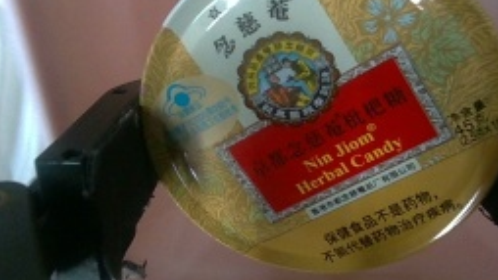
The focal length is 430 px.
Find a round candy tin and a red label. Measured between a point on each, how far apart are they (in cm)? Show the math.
Round candy tin: at (330, 98), depth ≈ 7.8 cm
Red label: at (297, 159), depth ≈ 8.2 cm
Gap across the image ≈ 1.3 cm
Depth gap = 8.2 - 7.8 = 0.4 cm
Distance = √(gap across the image² + depth gap²) = √(1.3² + 0.4²) = 1.4 cm
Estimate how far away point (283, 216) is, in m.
0.085
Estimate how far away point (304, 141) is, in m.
0.081
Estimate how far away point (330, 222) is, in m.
0.085
